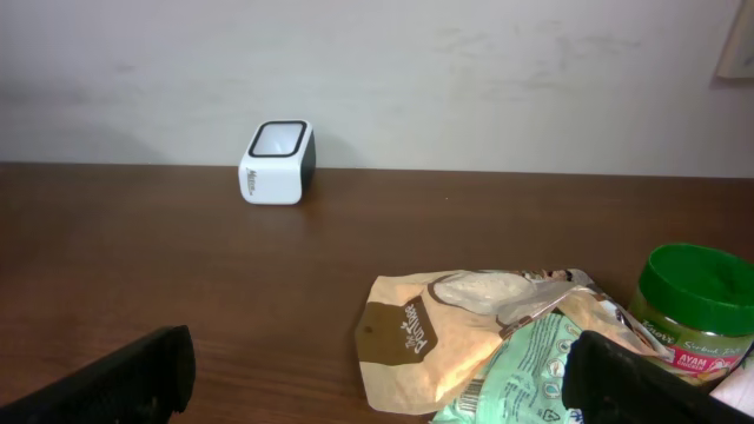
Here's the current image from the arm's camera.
* **TCP to the packet near x=441, y=317 along tool axis (cm):** 16.0
* **the packet near x=441, y=317 side relative to gripper (left/right):** right
